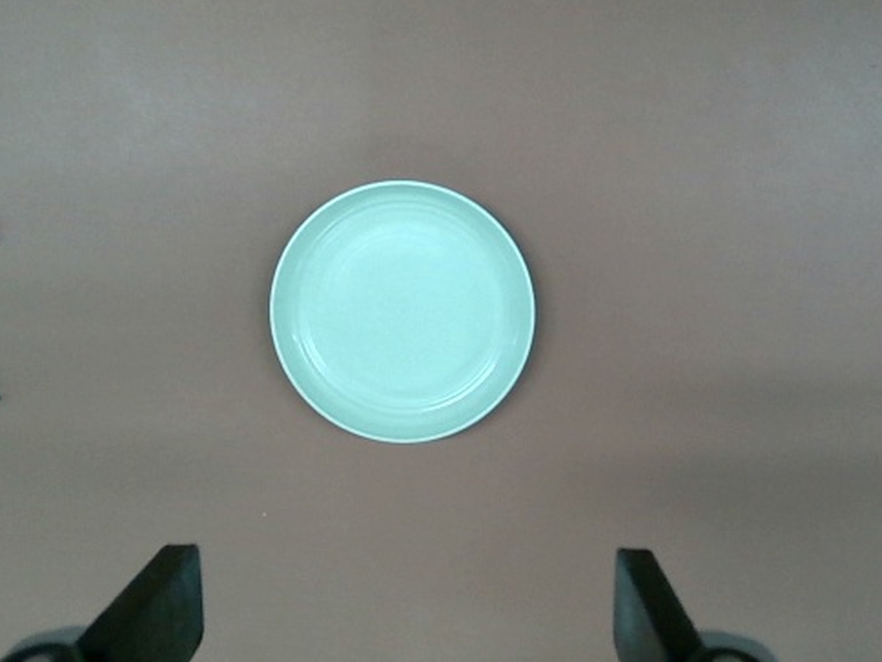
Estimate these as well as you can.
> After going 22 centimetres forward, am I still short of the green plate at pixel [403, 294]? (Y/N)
Y
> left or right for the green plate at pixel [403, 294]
Left for the green plate at pixel [403, 294].
